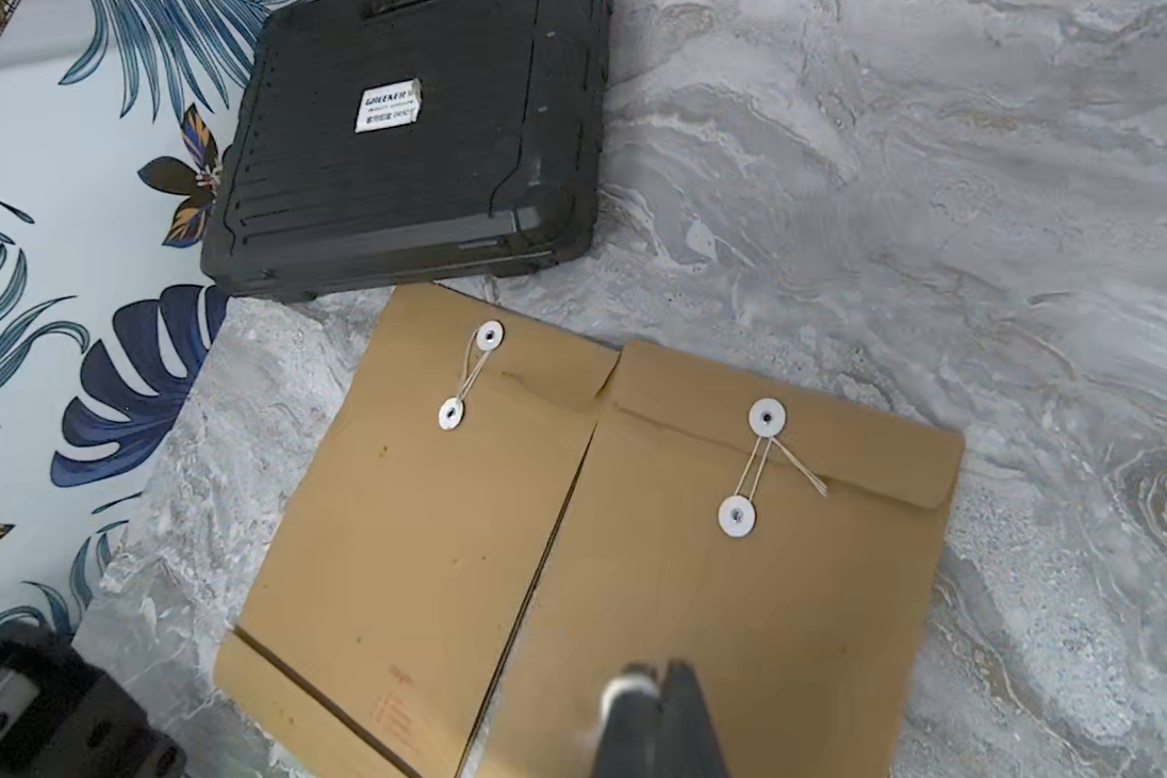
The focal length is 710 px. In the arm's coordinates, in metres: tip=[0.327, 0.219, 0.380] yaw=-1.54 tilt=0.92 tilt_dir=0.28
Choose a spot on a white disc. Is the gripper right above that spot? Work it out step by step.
White disc: pixel (733, 514)
Where the gripper would land: (867, 657)
Offset right in the image ~ -0.078 m
Offset up in the image ~ 0.079 m
Image right, in the arm's axes = (cos(yaw), sin(yaw)) = (cos(-1.54), sin(-1.54)) = (0.031, -1.000)
Image up, in the arm's axes = (-sin(yaw), cos(yaw)) = (1.000, 0.031)
Move = offset right * image right + offset up * image up = -0.078 * (0.031, -1.000) + 0.079 * (1.000, 0.031) = (0.077, 0.080) m
New position = tip + move = (0.327, 0.219) + (0.077, 0.080) = (0.404, 0.299) m
Length of the move = sqrt(0.077**2 + 0.080**2) = 0.111 m
Lined up (within 0.02 m)? 0.111 >= 0.02, so no
